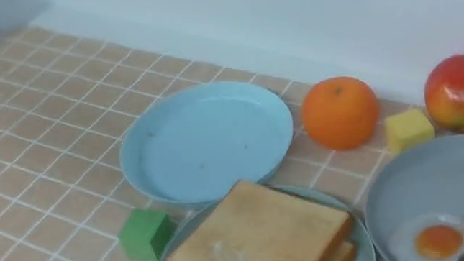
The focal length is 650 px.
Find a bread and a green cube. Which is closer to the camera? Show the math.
Bread: at (252, 253), depth ≈ 53.0 cm
Green cube: at (147, 230), depth ≈ 58.7 cm
Compare the depths: 53.0 < 58.7
Answer: bread
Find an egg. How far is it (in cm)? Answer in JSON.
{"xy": [435, 237], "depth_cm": 54.3}
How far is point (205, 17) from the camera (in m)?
0.846
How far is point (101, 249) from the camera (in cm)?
62.6
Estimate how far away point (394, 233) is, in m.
0.565
